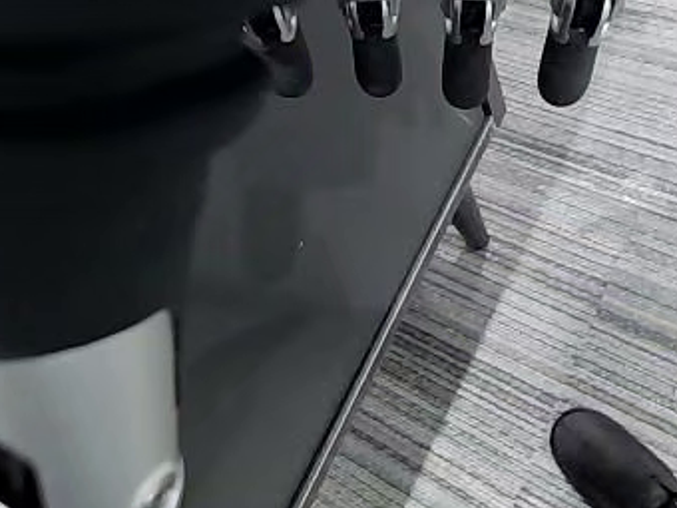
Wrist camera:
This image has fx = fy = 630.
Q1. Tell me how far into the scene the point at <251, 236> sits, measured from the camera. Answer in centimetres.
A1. Roughly 24.5 centimetres from the viewpoint.

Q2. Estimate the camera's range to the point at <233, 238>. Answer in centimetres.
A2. Around 23.7 centimetres.

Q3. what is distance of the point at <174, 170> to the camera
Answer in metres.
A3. The camera is 0.067 metres from the point at <174, 170>.

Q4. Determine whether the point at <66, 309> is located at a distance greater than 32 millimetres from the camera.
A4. yes

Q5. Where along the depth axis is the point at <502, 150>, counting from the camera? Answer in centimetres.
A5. The depth is 67.4 centimetres.

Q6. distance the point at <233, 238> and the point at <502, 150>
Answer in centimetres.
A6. My estimate is 50.0 centimetres.

